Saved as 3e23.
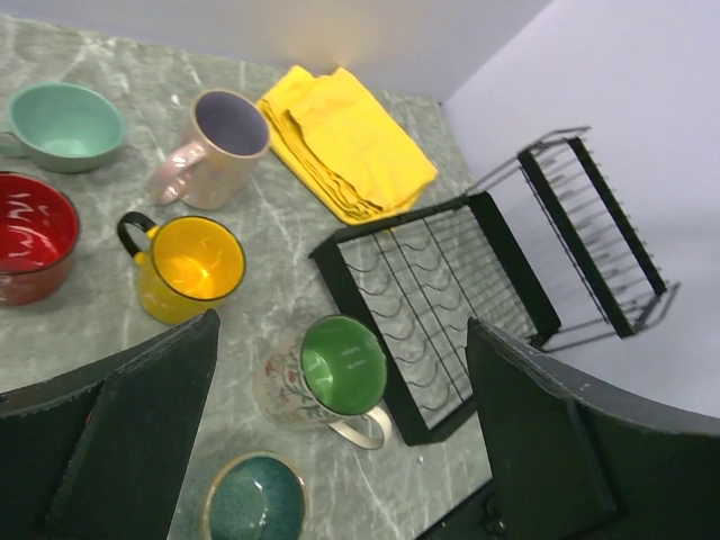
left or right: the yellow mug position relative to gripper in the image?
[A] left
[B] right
A
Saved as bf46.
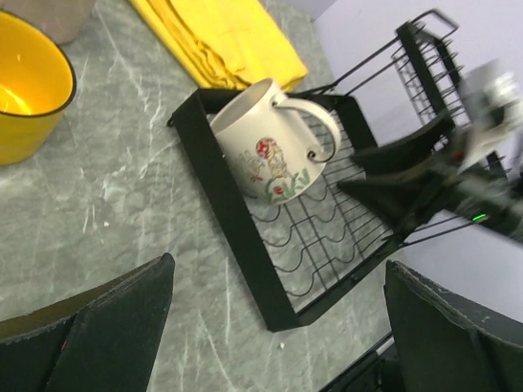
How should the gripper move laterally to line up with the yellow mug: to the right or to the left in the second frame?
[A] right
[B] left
B
